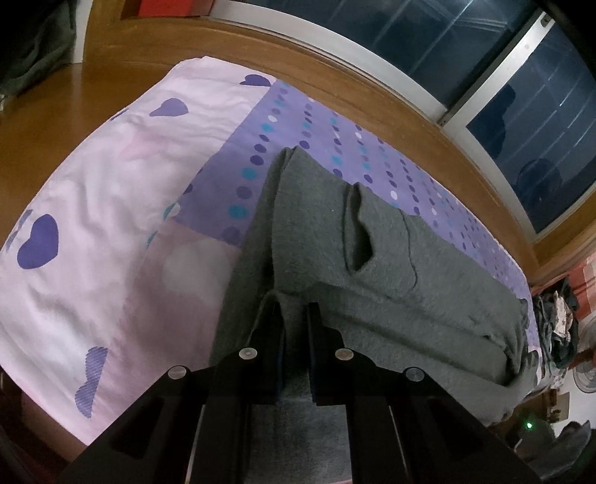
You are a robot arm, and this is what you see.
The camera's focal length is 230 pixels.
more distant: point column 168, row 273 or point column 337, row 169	Point column 337, row 169.
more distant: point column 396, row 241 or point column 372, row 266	Point column 396, row 241.
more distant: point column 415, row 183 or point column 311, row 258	Point column 415, row 183.
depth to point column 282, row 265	127mm.
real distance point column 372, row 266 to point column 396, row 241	45mm.
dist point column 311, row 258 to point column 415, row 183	270mm.
